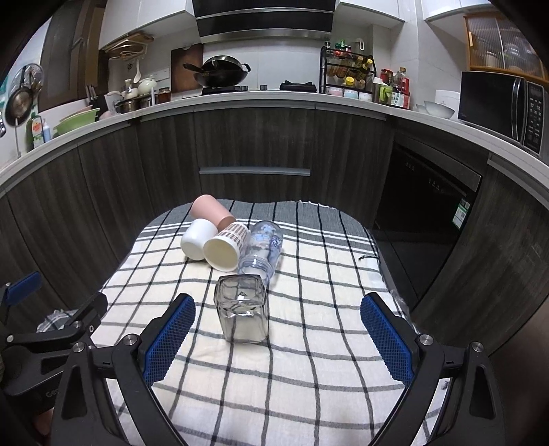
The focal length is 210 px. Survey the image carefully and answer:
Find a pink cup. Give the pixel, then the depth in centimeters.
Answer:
[210, 211], 45.7 centimeters

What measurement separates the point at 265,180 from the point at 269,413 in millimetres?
1017

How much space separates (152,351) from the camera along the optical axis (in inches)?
2.41

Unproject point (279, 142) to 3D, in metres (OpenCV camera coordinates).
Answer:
(0.010, -0.453, 0.948)

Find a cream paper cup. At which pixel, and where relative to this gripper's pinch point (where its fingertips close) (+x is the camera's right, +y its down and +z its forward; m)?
[224,250], offset (-0.096, -0.010, 0.241)

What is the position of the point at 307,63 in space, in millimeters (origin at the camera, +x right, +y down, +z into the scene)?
(206, -1202, 1099)

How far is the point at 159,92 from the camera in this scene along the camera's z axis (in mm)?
1089

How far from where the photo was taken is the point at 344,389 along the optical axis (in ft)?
0.667

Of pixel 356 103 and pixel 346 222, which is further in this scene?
pixel 356 103

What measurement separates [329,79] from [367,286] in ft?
4.571

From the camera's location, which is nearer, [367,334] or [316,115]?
[367,334]

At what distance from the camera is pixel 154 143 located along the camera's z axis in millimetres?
943

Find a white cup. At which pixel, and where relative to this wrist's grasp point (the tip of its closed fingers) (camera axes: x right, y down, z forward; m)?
(197, 238), offset (-0.154, -0.031, 0.252)

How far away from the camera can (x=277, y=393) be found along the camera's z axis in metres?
0.208

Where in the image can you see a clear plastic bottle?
[263,248]

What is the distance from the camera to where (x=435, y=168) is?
55.0cm

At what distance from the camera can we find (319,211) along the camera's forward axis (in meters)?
0.581

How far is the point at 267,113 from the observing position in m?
0.865

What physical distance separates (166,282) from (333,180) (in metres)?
0.931

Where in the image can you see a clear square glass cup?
(241, 310)

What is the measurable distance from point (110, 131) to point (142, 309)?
939 millimetres

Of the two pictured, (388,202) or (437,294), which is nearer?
(437,294)
